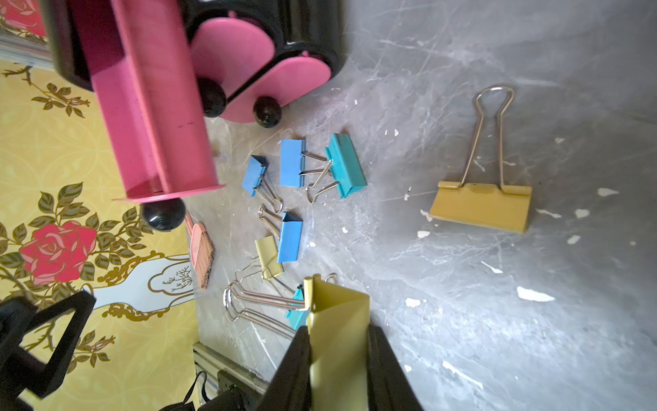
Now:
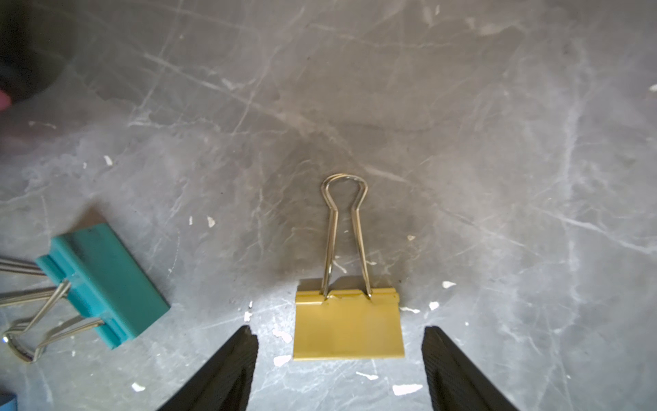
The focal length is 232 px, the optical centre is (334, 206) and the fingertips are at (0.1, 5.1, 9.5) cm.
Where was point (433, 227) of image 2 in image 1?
[591, 128]
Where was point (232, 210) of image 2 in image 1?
[409, 124]
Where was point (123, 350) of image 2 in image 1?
[343, 206]
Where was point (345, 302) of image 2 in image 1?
[477, 189]
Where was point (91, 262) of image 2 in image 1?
[342, 148]
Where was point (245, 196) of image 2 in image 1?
[418, 114]
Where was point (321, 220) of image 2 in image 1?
[470, 127]
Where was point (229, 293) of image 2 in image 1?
[398, 180]
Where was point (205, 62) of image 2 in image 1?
[409, 34]
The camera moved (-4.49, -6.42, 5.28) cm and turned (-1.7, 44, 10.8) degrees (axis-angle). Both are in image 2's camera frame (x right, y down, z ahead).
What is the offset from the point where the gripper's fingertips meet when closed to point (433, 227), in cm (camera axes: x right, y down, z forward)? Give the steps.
Match in image 1: (591, 128)
Lens distortion: small
Without the rotation = (591, 128) rotated by (1.7, -44, -10.8) degrees = (339, 128)
Shift in y = 128 - 227 = -99 px
Pixels from centre = 128 - 206 = -78 px
Depth = (focal length * move down - pixels from centre * move ahead) / shift = (232 * (-6.42) - (-78) * 5.28) / (-99) = (-1489.44 - (-411.84)) / (-99) = -1077.6 / (-99) = 10.9 cm
Right of the camera = (x - centre x) * depth / focal length = (433 - 334) * 10.9 / 232 = 4.7 cm
Down from the camera = (y - centre y) * depth / focal length = (227 - 206) * 10.9 / 232 = 1.0 cm
From the fingertips = (right, down, depth) - fingertips = (4.7, 1.0, 10.9) - (0.1, 5.1, 9.5) = (4.6, -4.1, 1.4) cm
Is that point where the fingertips would close? no
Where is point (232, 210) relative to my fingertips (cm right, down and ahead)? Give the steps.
Match in image 1: (409, 124)
Lens distortion: small, but non-square pixels can throw off triangulation
Estimated depth ~ 11.3 cm
Right of the camera = (x - centre x) * depth / focal length = (232 - 334) * 11.3 / 232 = -5.0 cm
Down from the camera = (y - centre y) * depth / focal length = (210 - 206) * 11.3 / 232 = 0.2 cm
From the fingertips = (right, down, depth) - fingertips = (-5.0, 0.2, 11.3) - (0.1, 5.1, 9.5) = (-5.1, -4.9, 1.8) cm
Is that point where the fingertips would close? no
